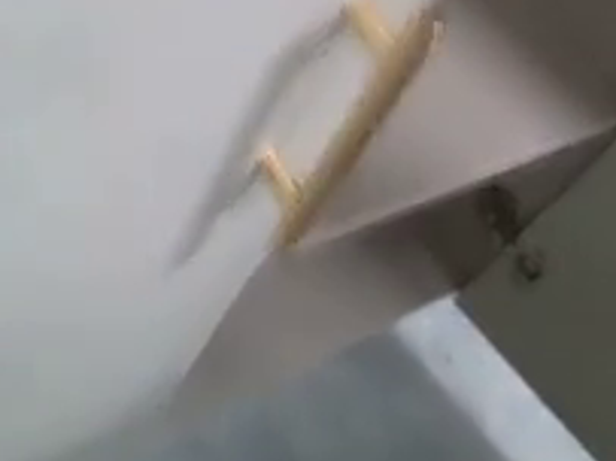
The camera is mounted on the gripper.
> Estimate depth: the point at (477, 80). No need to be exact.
It's about 0.74 metres away.
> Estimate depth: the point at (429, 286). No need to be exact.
It's about 0.97 metres away.
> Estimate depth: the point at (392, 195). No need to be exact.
It's about 0.64 metres away.
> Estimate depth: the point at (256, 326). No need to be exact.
It's about 0.87 metres away.
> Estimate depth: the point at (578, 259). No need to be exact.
It's about 0.87 metres away.
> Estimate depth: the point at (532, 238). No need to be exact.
It's about 0.90 metres away.
